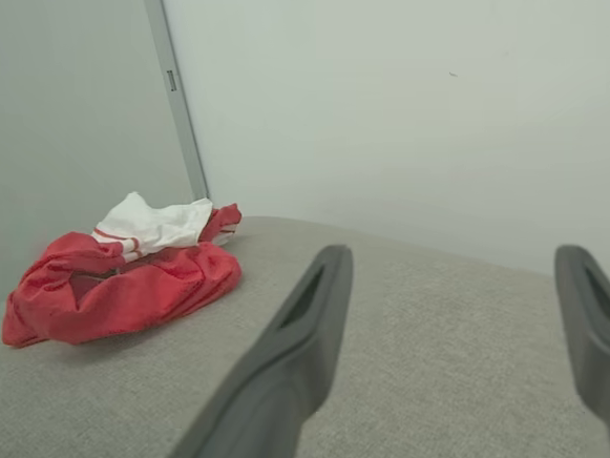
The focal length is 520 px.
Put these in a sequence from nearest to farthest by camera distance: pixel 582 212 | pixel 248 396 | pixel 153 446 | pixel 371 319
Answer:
1. pixel 248 396
2. pixel 153 446
3. pixel 371 319
4. pixel 582 212

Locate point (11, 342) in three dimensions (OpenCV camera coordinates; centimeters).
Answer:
(-22.1, 8.9, 46.4)

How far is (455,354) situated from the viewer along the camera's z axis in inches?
13.22

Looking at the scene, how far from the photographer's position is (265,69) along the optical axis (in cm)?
86.9

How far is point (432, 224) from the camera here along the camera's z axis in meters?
0.707

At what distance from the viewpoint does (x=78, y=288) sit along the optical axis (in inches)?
16.74

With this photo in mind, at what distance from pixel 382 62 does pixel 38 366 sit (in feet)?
1.646

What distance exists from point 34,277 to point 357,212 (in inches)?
19.38

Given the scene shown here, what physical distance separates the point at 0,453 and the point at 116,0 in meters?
0.793

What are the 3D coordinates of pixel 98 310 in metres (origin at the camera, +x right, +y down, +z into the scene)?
(-0.141, 0.057, 0.411)

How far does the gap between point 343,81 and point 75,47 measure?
1.479ft

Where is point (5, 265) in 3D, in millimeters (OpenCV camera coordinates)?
(-452, 56, 936)

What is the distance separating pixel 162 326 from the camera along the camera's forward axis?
44.6 cm

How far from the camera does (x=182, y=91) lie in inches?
41.50

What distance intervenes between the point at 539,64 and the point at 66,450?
0.526 metres

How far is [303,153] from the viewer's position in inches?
34.11

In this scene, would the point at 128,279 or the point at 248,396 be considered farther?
the point at 128,279

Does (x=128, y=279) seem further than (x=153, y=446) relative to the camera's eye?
Yes

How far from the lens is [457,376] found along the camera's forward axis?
31.2cm

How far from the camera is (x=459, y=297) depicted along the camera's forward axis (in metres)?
0.412

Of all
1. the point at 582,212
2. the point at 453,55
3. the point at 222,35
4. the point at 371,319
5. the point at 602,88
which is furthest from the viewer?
the point at 222,35

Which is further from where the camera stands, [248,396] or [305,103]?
[305,103]

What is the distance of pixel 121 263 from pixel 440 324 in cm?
25.5
